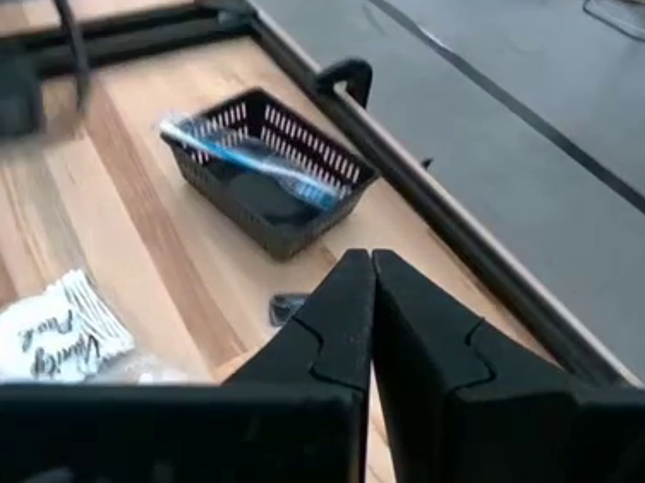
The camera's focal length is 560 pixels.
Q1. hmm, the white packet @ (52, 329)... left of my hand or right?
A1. Should be left.

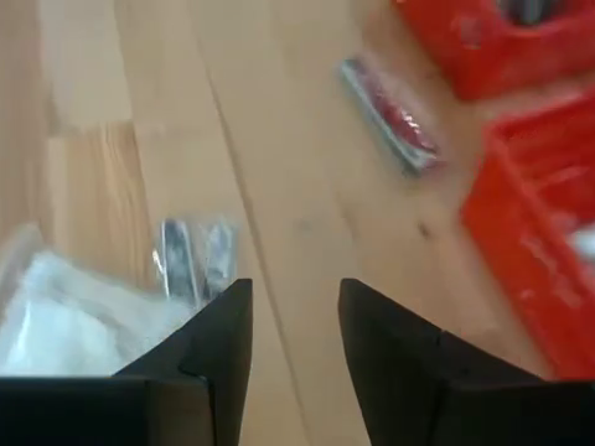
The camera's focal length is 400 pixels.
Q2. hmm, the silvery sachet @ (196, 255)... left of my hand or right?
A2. Should be left.

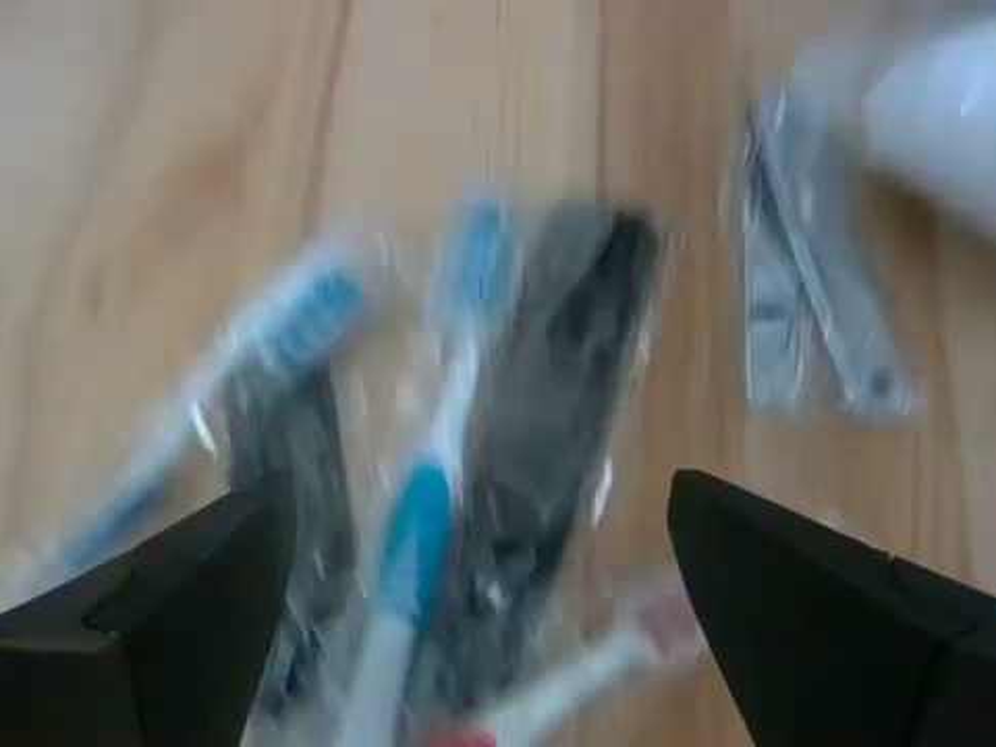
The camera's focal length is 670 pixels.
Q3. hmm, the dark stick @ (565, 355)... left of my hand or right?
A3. Should be right.

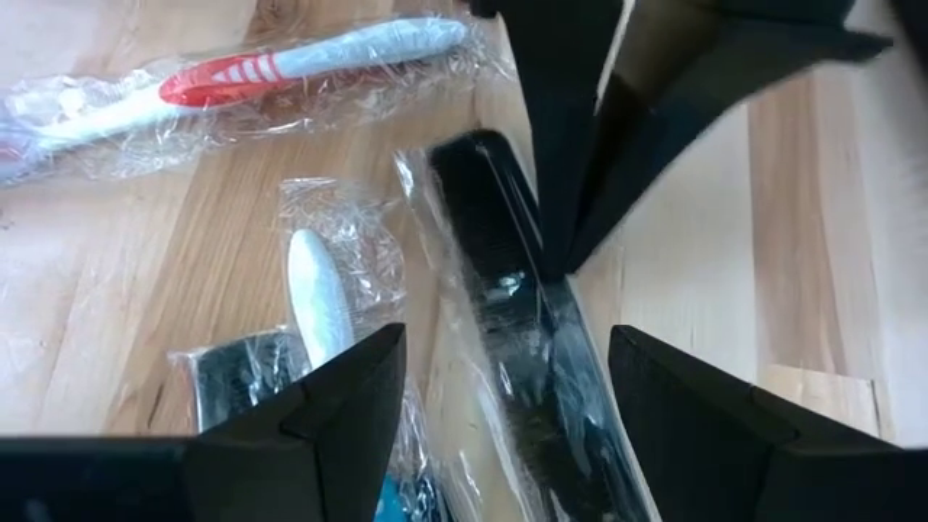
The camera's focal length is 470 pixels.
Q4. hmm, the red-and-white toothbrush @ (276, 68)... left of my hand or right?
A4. Should be left.

